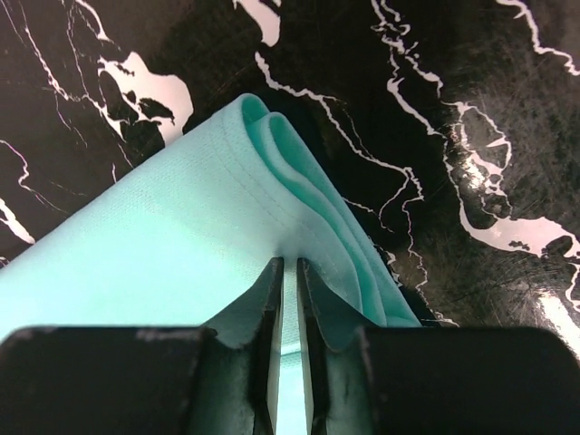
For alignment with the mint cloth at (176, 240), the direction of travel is left.
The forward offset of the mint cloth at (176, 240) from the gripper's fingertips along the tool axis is 14 millimeters.
